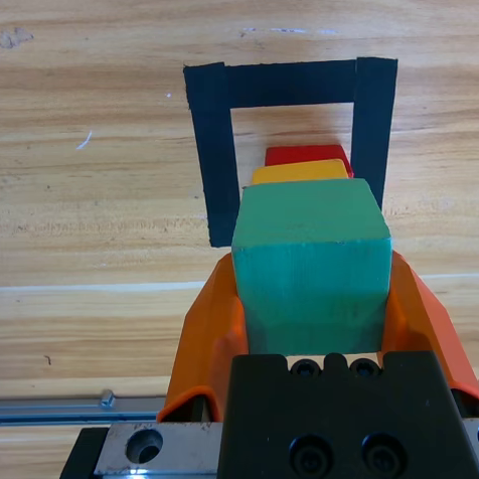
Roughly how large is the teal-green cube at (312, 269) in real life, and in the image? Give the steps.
Actual size ≈ 5.4 cm
Edge pixels: (309, 181), (315, 353)
Size in the image = √((315 − 309)² + (353 − 181)²) = 172 px
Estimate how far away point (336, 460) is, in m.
0.06
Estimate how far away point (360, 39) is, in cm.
18.3
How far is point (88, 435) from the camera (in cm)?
7.7
